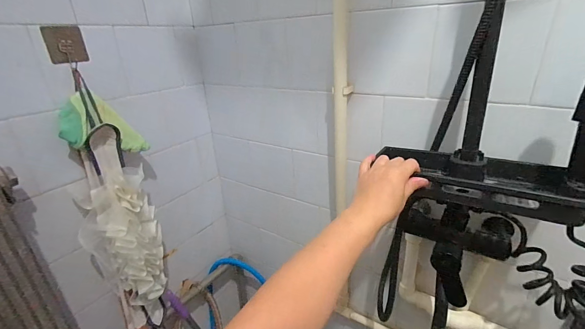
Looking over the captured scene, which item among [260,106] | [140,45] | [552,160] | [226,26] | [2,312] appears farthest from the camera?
[260,106]

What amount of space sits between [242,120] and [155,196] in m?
0.355

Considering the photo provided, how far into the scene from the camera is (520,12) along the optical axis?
0.420 metres

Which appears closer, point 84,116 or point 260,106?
point 84,116

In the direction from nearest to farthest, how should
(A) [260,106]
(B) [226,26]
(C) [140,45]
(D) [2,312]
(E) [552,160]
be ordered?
(E) [552,160], (D) [2,312], (C) [140,45], (B) [226,26], (A) [260,106]

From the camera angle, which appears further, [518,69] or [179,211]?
[179,211]

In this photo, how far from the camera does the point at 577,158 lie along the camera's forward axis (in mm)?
374

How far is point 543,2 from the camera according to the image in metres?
0.405

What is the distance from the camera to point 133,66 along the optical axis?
670 millimetres

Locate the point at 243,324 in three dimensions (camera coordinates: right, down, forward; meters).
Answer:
(-0.045, 0.149, 0.273)

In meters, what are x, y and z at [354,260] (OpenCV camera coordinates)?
(0.072, 0.112, 0.343)

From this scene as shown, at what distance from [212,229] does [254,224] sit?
166 millimetres

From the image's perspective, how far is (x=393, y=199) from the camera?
15.55 inches

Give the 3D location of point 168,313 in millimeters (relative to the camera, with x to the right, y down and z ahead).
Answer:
(-346, 415, 817)

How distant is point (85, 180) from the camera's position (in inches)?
24.22

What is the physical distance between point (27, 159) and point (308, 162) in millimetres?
801

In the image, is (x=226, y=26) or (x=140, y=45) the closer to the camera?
(x=140, y=45)

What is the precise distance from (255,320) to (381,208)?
0.211 m

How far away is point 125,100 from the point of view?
2.136ft

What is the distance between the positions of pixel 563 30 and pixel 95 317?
104.4 centimetres

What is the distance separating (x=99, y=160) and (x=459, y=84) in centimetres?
66.9

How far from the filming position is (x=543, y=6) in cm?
40.6

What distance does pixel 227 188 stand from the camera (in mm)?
992
